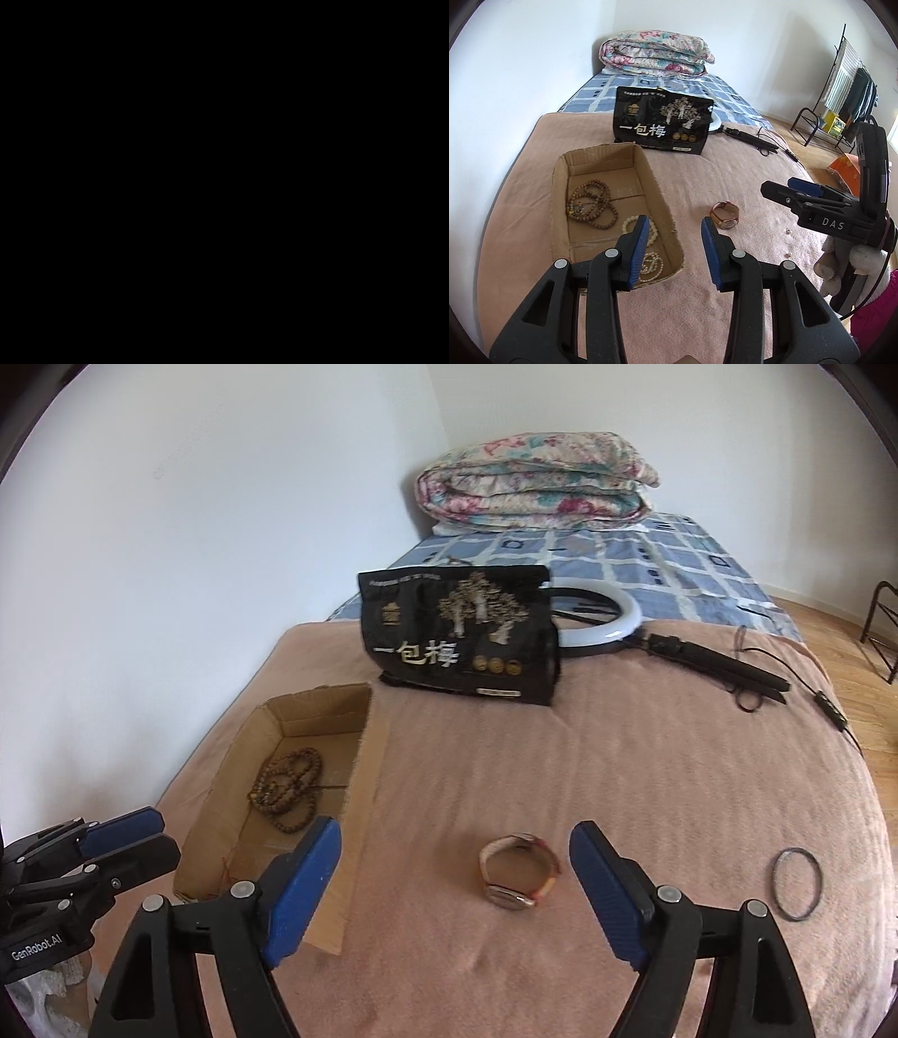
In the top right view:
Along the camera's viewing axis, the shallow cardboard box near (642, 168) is 0.329 m out.
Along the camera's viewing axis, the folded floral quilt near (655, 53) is 0.874 m out.
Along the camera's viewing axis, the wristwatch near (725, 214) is 0.339 m out.
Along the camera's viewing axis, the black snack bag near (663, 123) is 0.403 m out.
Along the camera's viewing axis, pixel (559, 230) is 0.212 m out.
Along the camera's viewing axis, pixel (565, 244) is 0.216 m out.
